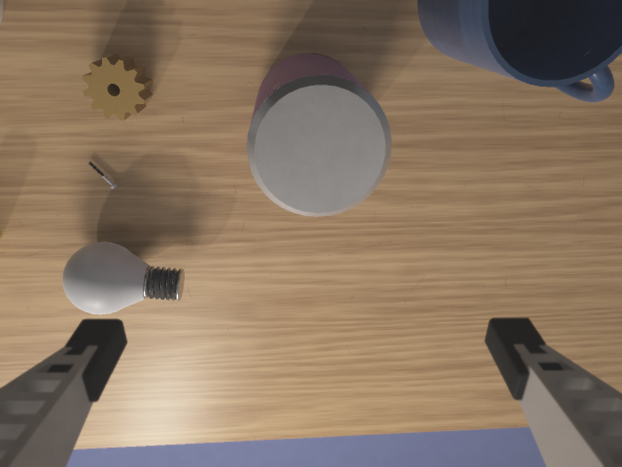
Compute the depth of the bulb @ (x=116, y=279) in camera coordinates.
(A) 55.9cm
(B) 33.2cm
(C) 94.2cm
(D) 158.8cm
B

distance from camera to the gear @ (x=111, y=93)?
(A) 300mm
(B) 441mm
A

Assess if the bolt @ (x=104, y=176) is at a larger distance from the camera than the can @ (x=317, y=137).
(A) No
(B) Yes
B

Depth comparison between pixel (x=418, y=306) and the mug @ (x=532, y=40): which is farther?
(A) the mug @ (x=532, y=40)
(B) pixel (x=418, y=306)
B

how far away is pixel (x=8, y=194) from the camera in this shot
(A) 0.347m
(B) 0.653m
A

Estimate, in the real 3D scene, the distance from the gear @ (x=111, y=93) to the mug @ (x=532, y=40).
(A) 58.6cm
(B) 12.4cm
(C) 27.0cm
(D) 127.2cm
C

